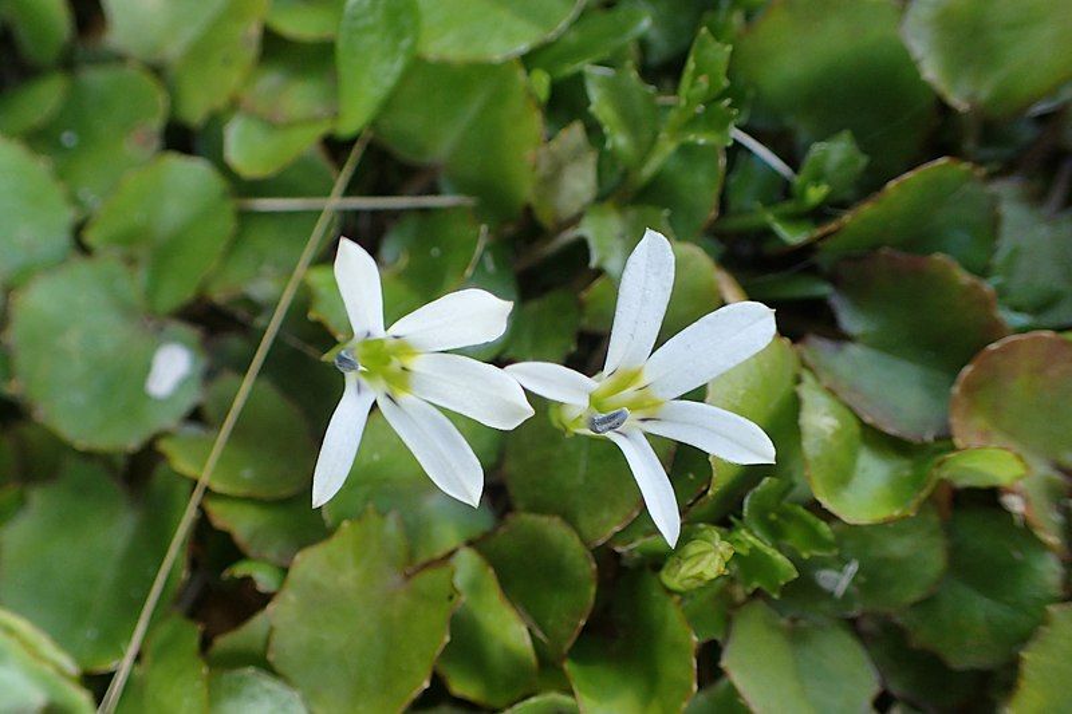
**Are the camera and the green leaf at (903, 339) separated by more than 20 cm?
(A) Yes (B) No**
(B)

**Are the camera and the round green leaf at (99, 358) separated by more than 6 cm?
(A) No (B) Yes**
(B)

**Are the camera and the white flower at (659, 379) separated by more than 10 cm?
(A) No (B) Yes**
(A)

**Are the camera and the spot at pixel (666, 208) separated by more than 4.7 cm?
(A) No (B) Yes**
(B)

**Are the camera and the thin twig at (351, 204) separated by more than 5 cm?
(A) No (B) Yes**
(B)

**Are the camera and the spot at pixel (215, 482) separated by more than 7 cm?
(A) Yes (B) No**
(A)

